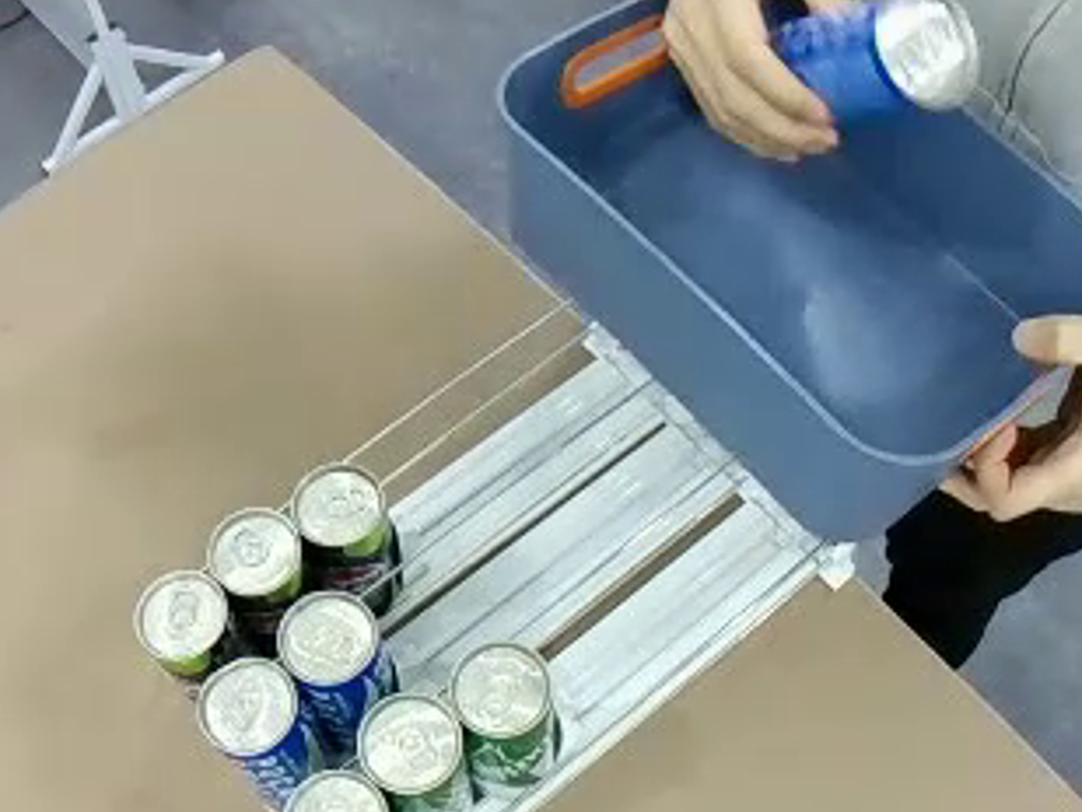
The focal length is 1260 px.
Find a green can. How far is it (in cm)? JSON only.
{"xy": [505, 698], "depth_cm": 62.0}
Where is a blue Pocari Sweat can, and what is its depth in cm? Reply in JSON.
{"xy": [894, 50], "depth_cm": 49.1}
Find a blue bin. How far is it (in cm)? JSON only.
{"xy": [831, 299], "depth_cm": 66.2}
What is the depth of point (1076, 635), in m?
1.722
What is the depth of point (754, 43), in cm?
53.1
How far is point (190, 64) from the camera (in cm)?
213.5
